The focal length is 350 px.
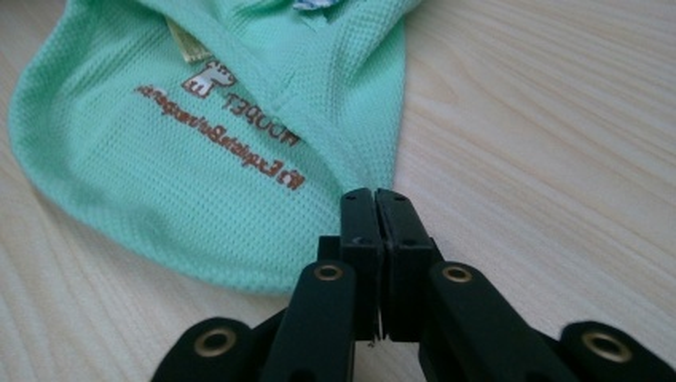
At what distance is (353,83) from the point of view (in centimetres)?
15.4

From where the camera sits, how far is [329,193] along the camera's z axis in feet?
0.376

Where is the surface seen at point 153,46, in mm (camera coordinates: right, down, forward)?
(-91, -72, 171)

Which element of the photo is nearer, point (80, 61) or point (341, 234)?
point (341, 234)

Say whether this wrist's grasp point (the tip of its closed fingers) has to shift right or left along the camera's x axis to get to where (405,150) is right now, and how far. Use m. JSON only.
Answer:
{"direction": "right", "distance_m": 0.019}

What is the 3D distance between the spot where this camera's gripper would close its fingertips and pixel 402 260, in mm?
40

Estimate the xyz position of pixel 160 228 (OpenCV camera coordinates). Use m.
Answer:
(-0.056, 0.012, 0.110)

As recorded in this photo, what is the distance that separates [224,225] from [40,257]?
3.13 inches

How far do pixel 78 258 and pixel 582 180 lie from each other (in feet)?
0.628

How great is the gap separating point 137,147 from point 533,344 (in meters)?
0.141

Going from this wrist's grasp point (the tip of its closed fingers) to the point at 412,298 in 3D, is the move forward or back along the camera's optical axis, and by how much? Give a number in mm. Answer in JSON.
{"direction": "back", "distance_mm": 38}

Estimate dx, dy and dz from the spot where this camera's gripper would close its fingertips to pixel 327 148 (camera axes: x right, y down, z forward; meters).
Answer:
(-0.012, -0.023, 0.005)

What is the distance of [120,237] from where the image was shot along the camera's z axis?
10.8 cm

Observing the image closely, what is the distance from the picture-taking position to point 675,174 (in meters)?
0.129

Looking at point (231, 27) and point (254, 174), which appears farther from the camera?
point (231, 27)

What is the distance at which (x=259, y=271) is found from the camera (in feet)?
0.322

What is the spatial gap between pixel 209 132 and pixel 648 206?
166mm

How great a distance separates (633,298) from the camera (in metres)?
0.109

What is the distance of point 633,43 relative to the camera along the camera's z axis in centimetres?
16.1

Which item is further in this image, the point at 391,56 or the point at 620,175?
the point at 391,56

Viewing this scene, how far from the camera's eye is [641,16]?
0.170 m

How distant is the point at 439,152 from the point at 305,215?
6.4cm

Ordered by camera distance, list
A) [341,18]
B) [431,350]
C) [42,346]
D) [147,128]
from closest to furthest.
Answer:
[431,350] < [42,346] < [147,128] < [341,18]

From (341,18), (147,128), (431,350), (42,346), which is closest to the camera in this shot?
(431,350)

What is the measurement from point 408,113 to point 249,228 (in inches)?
3.30

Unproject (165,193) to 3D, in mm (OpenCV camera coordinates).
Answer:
(-60, 0, 120)

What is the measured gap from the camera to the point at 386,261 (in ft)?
0.254
